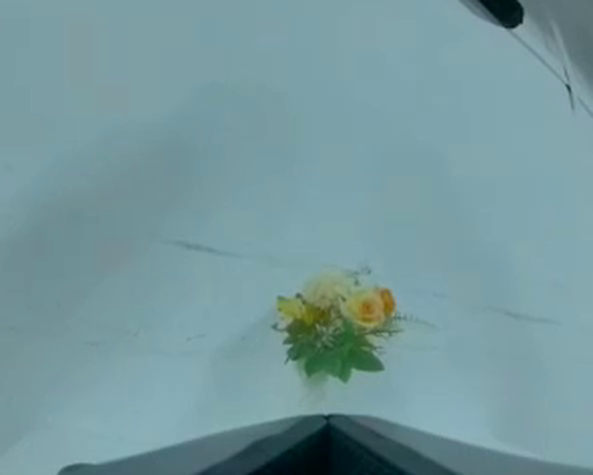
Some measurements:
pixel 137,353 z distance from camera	35 centimetres
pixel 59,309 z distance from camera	33 centimetres
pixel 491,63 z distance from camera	72 centimetres
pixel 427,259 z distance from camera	51 centimetres
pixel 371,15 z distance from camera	59 centimetres
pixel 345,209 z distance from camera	48 centimetres
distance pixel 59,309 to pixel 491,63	111 centimetres
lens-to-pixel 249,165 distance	44 centimetres
